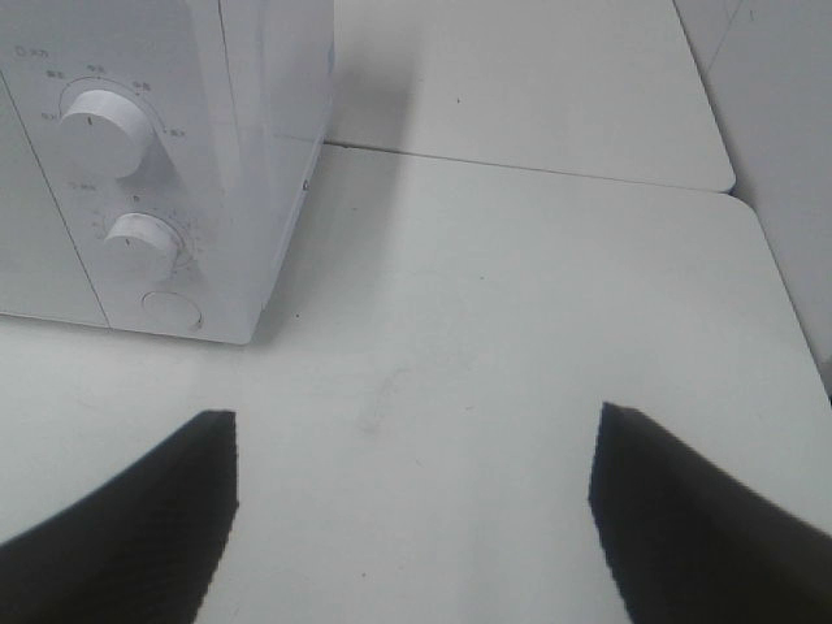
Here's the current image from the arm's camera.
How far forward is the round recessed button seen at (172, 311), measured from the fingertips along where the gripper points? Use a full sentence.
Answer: Counting only the direction the gripper points, the round recessed button seen at (172, 311) is ahead of the jaw tips by 276 mm.
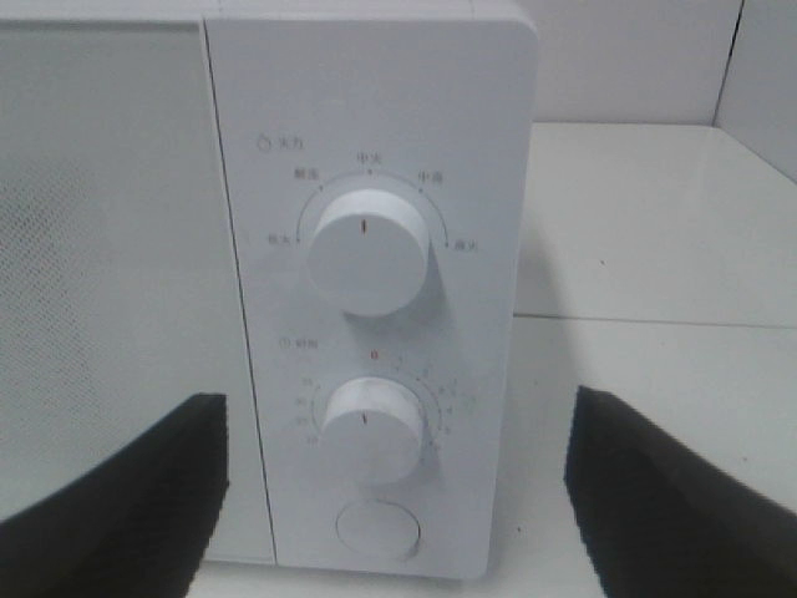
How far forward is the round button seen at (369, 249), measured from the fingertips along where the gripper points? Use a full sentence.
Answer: Counting only the direction the gripper points, the round button seen at (369, 249) is ahead of the jaw tips by 73 mm.
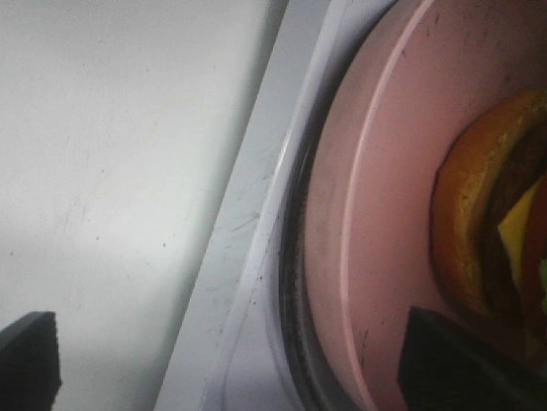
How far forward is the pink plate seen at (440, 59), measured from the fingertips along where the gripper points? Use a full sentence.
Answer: Counting only the direction the gripper points, the pink plate seen at (440, 59) is ahead of the jaw tips by 138 mm.
